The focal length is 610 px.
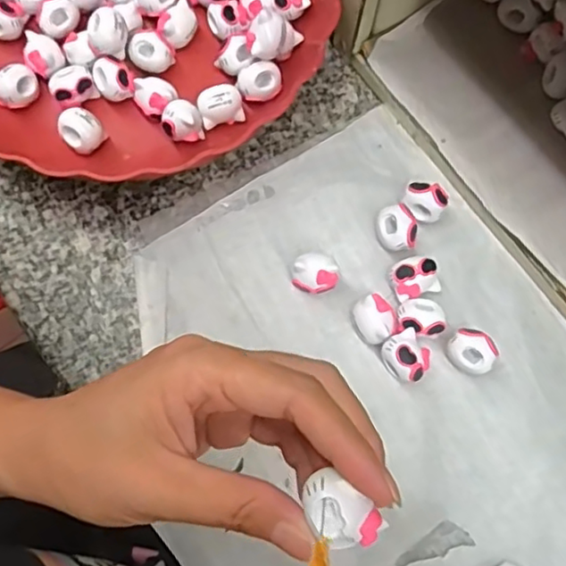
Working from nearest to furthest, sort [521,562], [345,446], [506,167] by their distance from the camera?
[345,446]
[521,562]
[506,167]

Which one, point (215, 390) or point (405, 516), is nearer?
point (215, 390)

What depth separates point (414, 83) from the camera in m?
0.36

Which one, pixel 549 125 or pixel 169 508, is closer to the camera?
pixel 169 508

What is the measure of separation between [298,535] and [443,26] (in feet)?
1.01

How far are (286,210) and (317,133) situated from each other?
2.13 inches

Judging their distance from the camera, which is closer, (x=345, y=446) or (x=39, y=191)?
(x=345, y=446)

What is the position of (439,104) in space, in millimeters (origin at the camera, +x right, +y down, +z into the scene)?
(91, -104, 356)

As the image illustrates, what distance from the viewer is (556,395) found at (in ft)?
1.08

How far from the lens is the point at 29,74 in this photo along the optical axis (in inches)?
14.13

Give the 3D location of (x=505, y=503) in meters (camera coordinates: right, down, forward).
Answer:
(0.115, 0.114, 0.316)

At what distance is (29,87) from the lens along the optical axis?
0.36 m

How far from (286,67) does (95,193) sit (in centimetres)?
13.7

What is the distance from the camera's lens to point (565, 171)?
0.35 m

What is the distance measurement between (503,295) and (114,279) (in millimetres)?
220

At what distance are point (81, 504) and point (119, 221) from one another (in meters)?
0.20

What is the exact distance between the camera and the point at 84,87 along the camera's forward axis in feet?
1.17

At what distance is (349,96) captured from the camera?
37.7 centimetres

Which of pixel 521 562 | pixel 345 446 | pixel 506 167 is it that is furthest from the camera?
pixel 506 167

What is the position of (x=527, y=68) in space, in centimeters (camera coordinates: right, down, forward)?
(14.5, -12.7, 36.4)

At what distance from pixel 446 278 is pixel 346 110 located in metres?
0.12

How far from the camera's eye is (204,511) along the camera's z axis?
0.18 m

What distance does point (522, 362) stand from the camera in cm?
33.3
